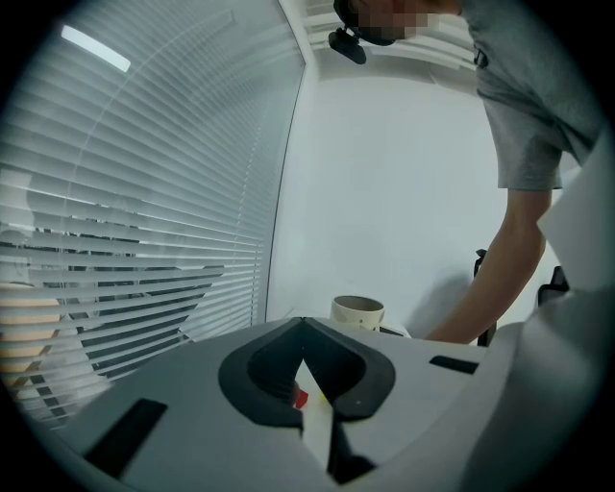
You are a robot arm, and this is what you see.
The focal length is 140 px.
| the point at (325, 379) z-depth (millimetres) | 75 |
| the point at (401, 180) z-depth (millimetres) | 669 |
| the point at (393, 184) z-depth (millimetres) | 679 |
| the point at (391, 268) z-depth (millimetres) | 699 |
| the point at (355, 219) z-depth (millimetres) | 726 |
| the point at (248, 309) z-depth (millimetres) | 465 |
